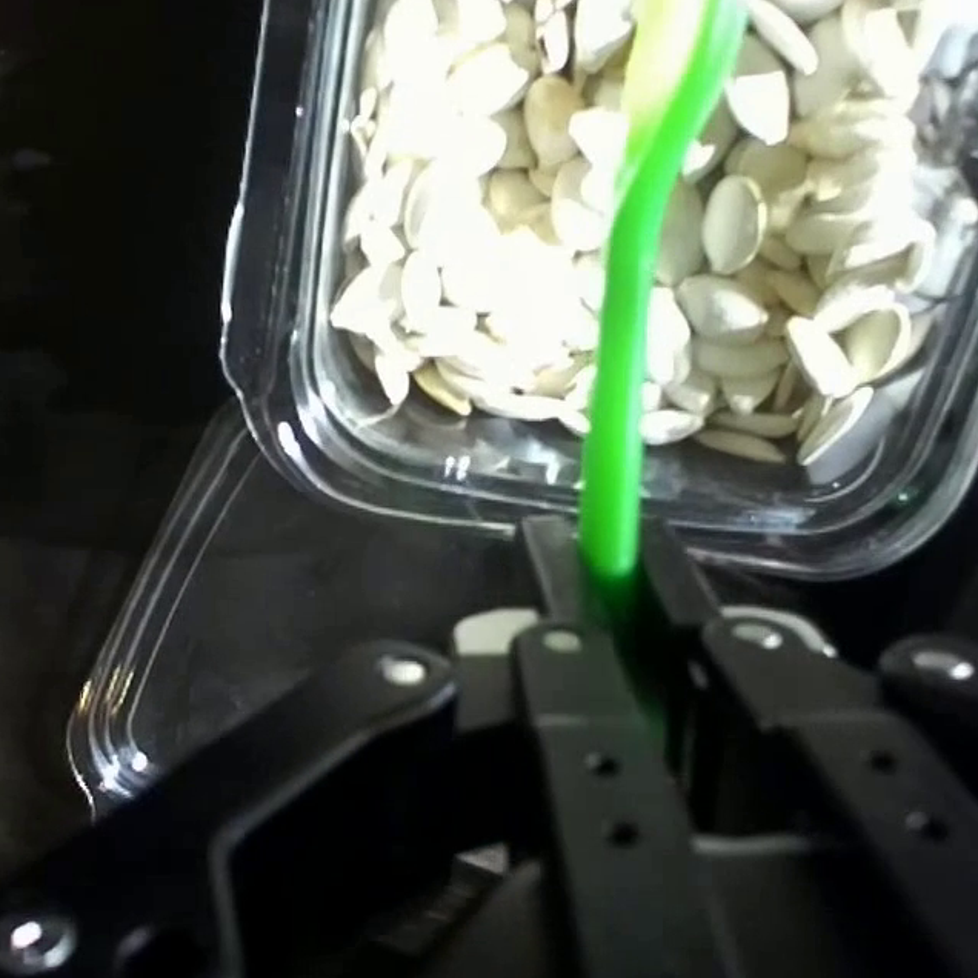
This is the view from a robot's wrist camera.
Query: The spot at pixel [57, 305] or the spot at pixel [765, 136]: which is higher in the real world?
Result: The spot at pixel [765, 136] is higher.
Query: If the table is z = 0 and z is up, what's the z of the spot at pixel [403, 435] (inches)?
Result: It's 1.5 inches up.
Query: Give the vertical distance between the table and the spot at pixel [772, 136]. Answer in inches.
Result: It's 1.9 inches up.
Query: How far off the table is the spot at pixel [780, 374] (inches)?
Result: Its height is 1.8 inches.
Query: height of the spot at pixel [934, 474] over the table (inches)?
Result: Its height is 2.6 inches.
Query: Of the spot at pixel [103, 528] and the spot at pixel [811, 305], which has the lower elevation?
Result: The spot at pixel [103, 528] is lower.
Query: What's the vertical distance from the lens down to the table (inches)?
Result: It's 10.0 inches up.
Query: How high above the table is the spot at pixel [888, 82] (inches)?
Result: Its height is 2.0 inches.
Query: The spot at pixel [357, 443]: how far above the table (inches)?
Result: Its height is 1.8 inches.
